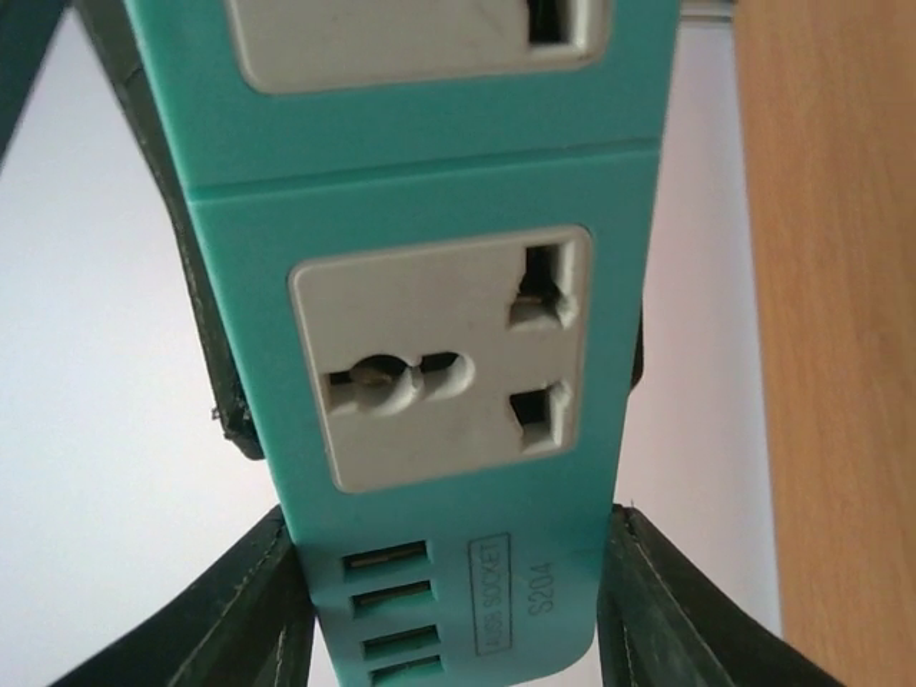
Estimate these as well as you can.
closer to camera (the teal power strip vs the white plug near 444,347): The white plug
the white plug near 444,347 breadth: 3.4 centimeters
